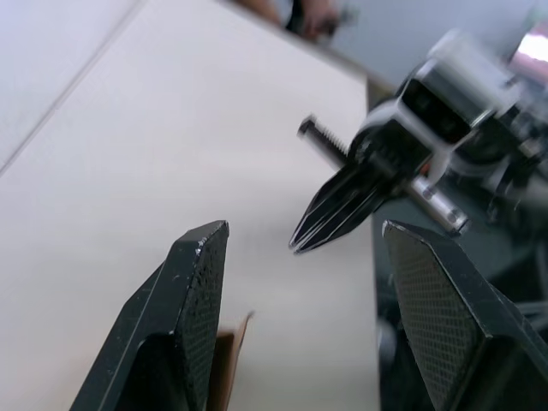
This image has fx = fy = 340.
What's the front-to-back distance from the spot at pixel [436, 301] to the spot at pixel [74, 119], relative to the camera in mm? Leave out the unit. 253
How far away does the spot at pixel [424, 88] sit from the point where this was shot in mm? Leave out the unit. 159
Out of the spot at pixel [418, 125] and the spot at pixel [455, 285], which is closer in? spot at pixel [455, 285]
Along the viewing direction, how far away is the spot at pixel [347, 223] in mm? Leave out the unit. 185
The spot at pixel [66, 91] — depth in mm? Leave out the unit. 334
If you measured straight from the spot at pixel [347, 223] to the spot at pixel [418, 125] with a ruler, what would you get in mm? Leave out the unit. 65
